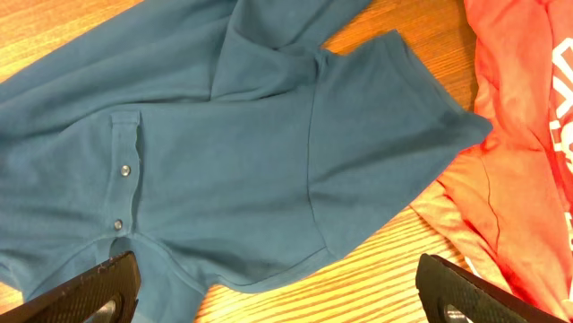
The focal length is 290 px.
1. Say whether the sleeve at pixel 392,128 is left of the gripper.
nope
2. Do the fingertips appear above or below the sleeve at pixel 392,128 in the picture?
below
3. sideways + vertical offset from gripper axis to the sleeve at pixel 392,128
right by 4.5 inches / down by 1.1 inches
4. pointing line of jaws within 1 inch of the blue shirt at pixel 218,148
nope
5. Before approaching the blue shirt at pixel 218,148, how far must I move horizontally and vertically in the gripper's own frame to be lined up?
left by 2.9 inches / down by 2.0 inches
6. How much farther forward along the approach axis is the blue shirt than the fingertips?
8.9 inches
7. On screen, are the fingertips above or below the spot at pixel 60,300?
above
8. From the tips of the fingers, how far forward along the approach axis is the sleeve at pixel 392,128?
8.9 inches
